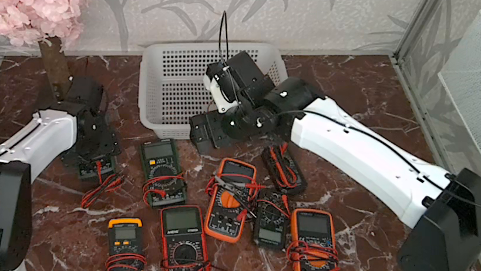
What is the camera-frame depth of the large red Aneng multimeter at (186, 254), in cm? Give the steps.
Opposite edges: (164, 256), (207, 252)
Real span ≈ 8.5 cm
Span in pixels = √((207 − 164)² + (256 − 252)²) = 43 px
Focal length ≈ 430 px
Distance = focal length × real span ÷ span in pixels = 430 × 8.5 ÷ 43 = 85.0 cm
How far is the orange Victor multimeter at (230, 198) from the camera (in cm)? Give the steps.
Opposite edges: (219, 238), (240, 158)
Real span ≈ 17.8 cm
Span in pixels = √((240 − 219)² + (238 − 158)²) = 83 px
Distance = focal length × real span ÷ span in pixels = 430 × 17.8 ÷ 83 = 92.2 cm
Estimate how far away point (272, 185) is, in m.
0.967
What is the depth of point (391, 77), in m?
1.191
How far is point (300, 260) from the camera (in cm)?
83.0
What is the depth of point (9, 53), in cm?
126.9
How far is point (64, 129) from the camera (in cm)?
66.2
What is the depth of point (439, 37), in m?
1.122
